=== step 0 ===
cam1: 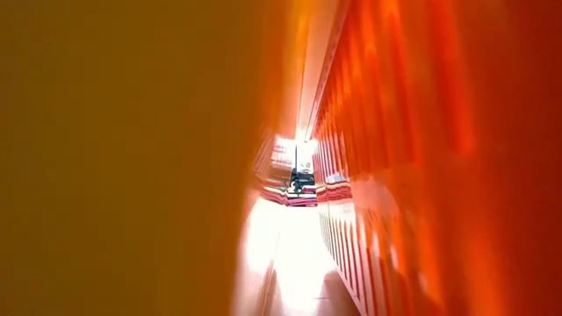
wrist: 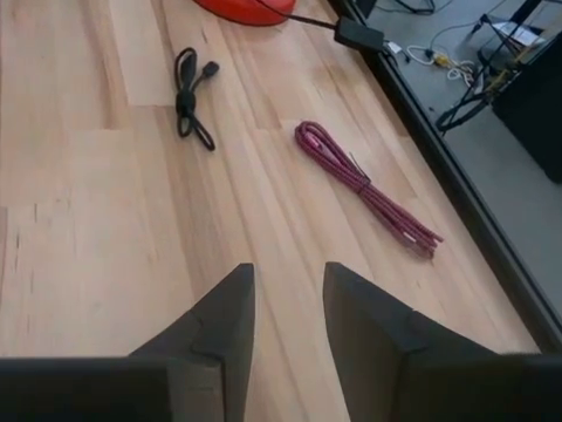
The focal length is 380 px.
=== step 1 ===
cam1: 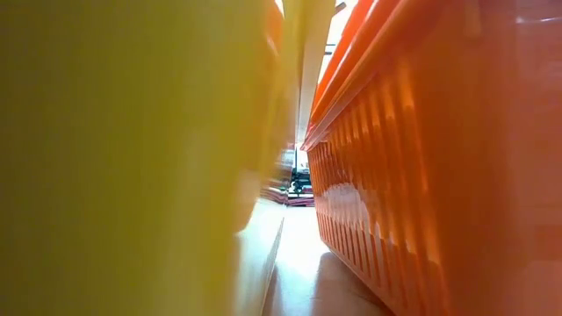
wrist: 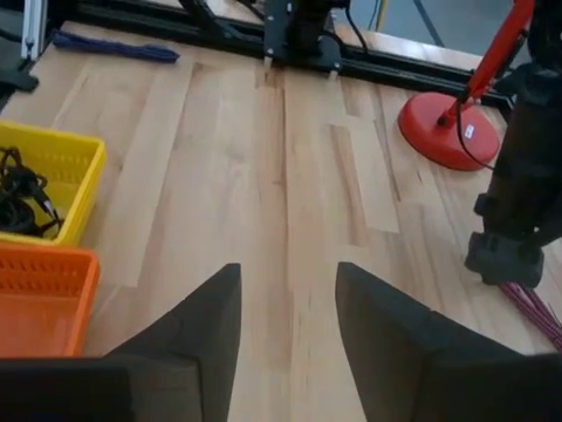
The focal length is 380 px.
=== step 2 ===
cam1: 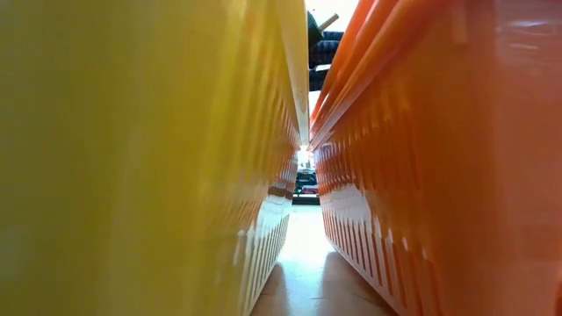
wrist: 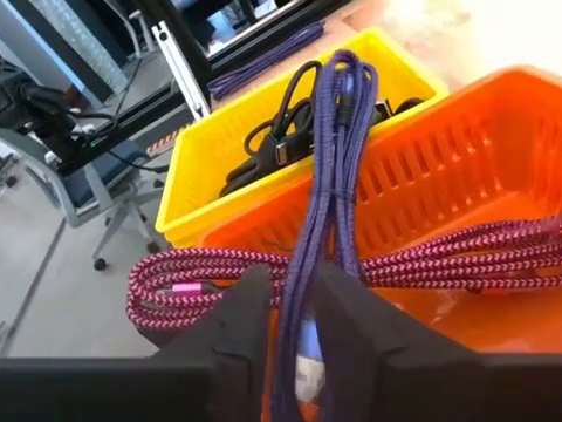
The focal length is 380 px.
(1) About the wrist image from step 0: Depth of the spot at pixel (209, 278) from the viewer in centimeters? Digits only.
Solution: 26.1
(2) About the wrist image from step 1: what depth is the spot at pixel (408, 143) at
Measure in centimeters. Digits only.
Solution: 56.3
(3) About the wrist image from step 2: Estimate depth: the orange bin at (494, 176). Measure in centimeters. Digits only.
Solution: 17.7
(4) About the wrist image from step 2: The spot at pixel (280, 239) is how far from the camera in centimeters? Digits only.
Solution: 17.3
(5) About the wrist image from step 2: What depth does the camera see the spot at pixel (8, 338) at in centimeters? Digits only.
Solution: 203.4
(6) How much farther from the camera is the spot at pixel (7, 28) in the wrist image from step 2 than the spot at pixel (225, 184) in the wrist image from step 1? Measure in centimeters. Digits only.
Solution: 402.0
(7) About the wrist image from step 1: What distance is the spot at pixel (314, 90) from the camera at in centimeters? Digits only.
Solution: 59.0
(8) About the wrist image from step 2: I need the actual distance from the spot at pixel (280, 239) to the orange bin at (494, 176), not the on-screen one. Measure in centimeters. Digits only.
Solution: 10.1
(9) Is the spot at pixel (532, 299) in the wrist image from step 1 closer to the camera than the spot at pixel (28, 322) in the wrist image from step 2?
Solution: yes
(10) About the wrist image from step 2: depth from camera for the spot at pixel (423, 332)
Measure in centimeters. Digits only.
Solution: 6.8
